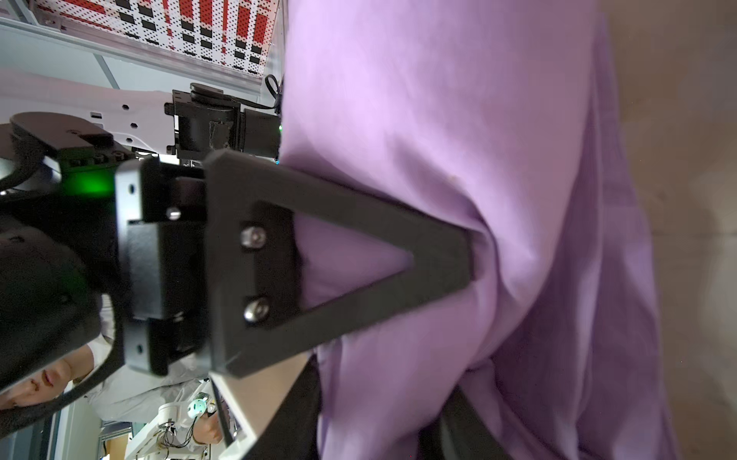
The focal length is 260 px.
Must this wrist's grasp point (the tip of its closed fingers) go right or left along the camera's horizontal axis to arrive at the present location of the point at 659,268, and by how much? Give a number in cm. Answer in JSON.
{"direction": "right", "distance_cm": 7.5}

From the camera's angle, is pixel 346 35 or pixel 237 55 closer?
pixel 346 35

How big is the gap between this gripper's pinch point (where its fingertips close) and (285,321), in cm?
4.1

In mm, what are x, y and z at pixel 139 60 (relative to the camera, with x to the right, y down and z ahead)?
(-533, -363, 599)

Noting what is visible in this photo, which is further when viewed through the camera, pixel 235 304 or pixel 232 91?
pixel 232 91

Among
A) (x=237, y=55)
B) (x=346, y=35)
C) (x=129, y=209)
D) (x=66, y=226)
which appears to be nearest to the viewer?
(x=346, y=35)

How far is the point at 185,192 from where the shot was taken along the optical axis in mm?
84

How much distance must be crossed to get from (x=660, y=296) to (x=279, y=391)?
5.20 inches

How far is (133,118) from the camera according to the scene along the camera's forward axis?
287 millimetres

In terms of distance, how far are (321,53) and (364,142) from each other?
0.022m

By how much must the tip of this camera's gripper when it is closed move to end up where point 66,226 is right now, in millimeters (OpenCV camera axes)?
(-141, -51, 25)

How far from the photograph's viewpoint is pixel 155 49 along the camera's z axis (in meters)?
0.602

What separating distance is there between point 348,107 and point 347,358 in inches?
2.36

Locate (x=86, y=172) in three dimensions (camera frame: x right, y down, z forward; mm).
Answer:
(-150, -27, 136)

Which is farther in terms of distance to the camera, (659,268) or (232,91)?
(232,91)

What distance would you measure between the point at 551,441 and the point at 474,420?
0.119 ft

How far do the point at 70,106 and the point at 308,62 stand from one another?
1.131 ft

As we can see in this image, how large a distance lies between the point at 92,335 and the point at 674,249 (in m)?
0.208

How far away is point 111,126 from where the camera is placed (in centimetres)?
27.6

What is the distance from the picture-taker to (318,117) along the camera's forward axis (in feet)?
0.230

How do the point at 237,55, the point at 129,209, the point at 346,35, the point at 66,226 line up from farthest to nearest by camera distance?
the point at 237,55 > the point at 66,226 > the point at 129,209 > the point at 346,35

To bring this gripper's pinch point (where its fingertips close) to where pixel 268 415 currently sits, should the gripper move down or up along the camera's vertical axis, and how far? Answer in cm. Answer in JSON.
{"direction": "down", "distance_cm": 2.2}

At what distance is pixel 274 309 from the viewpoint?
2.99 inches

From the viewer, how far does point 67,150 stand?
12.9 cm

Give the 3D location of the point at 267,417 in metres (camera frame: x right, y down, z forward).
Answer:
(-0.042, 0.073, 0.106)

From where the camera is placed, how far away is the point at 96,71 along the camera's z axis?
0.760m

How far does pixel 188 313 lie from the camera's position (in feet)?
0.266
